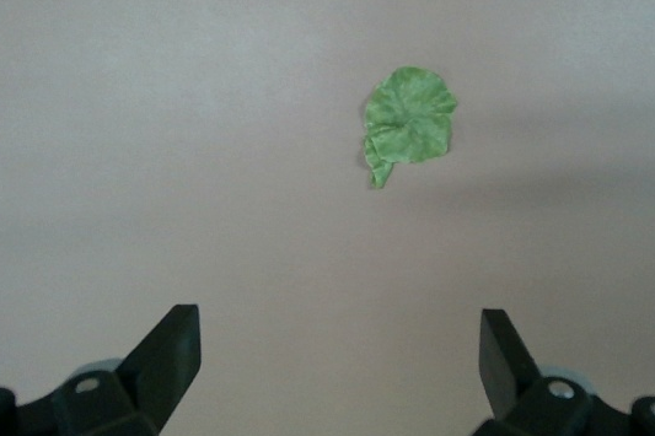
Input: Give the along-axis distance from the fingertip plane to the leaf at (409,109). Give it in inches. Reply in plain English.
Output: Looking down the gripper's axis, the fingertips are behind the leaf at (409,109) by 16 inches.
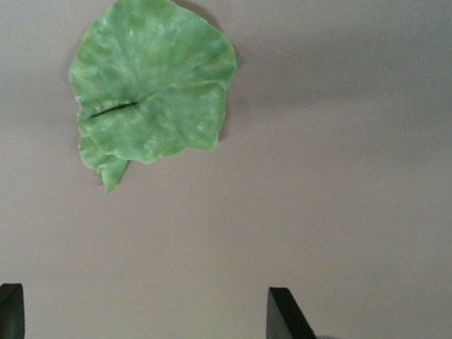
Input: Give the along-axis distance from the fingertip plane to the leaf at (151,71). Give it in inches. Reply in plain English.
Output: Looking down the gripper's axis, the fingertips are behind the leaf at (151,71) by 4 inches.
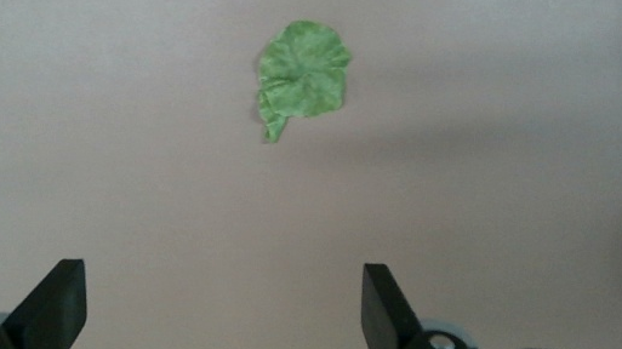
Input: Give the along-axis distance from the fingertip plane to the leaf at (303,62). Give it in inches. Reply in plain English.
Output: Looking down the gripper's axis, the fingertips are behind the leaf at (303,62) by 16 inches.
